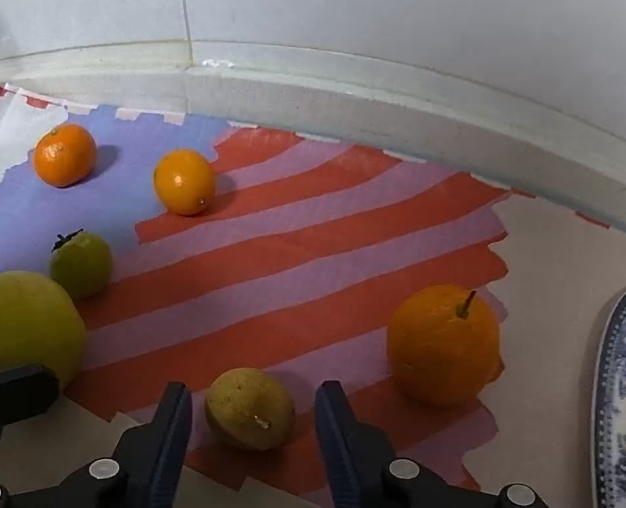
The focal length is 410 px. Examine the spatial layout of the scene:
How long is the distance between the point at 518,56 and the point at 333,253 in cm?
14.7

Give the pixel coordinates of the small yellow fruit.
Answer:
(249, 410)

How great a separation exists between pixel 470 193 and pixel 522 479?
0.484 ft

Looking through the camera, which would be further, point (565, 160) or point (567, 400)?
point (565, 160)

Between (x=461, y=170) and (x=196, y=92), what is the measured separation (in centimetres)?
17.1

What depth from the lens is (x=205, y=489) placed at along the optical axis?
10.8cm

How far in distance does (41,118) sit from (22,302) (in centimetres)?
25.1

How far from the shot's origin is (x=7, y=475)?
97 millimetres

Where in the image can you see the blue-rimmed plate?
(609, 357)

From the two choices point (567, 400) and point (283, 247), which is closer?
point (567, 400)

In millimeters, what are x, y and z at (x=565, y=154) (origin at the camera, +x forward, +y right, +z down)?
(189, 141, -56)

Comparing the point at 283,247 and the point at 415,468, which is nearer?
the point at 415,468

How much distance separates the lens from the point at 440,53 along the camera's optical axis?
0.195 metres

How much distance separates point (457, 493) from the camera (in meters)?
0.072

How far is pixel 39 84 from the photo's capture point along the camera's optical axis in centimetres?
27.4

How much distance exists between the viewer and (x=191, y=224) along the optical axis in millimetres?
192

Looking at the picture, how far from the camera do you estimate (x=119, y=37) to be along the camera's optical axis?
0.244 m

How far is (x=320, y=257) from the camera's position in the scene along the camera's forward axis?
0.592ft

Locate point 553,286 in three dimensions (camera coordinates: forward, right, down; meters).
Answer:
(0.175, 0.120, 0.014)
